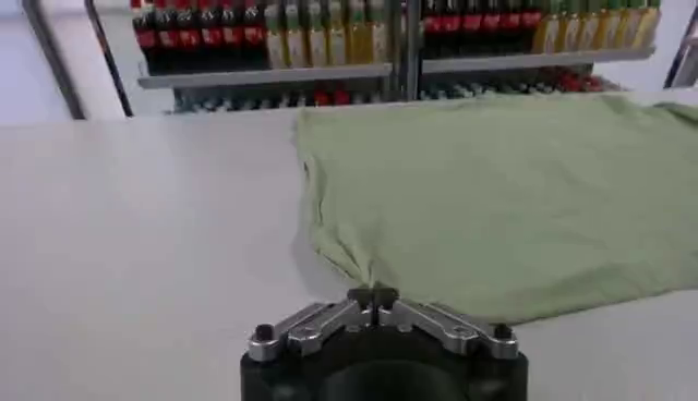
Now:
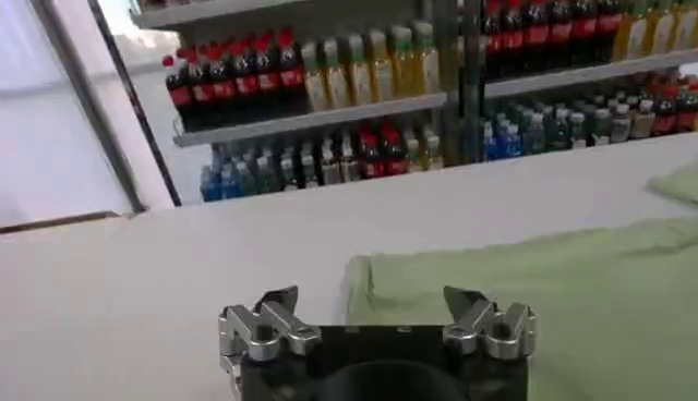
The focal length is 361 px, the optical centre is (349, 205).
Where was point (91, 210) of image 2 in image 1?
hidden
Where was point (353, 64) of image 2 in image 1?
[311, 28]
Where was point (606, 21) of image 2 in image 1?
[528, 17]
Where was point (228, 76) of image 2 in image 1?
[194, 25]
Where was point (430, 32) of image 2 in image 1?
[380, 7]
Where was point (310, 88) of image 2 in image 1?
[270, 46]
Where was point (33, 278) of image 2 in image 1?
[25, 150]
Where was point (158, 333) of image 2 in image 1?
[132, 177]
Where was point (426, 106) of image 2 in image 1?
[374, 74]
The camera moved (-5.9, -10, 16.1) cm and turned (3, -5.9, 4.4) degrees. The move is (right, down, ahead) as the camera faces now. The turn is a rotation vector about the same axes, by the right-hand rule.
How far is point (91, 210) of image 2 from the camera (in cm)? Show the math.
Match in image 1: hidden, so can't triangulate
Estimated depth ~ 198.6 cm
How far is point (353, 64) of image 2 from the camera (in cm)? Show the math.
Match in image 1: (311, 28)
Lens distortion: small
With the camera's turn undone = (311, 28) rotated by (-3, 5.9, -4.4) degrees = (336, 54)
Disparity in x = 336 - 353 = -17 px
Pixels from centre = 336 - 349 = -13 px
Depth = (focal length * move right - pixels from centre * move ahead) / disparity = (361 * (-5.9) - (-13) * 16.1) / (-17) = (-2129.9 - (-209.3)) / (-17) = -1920.6 / (-17) = 113.0 cm
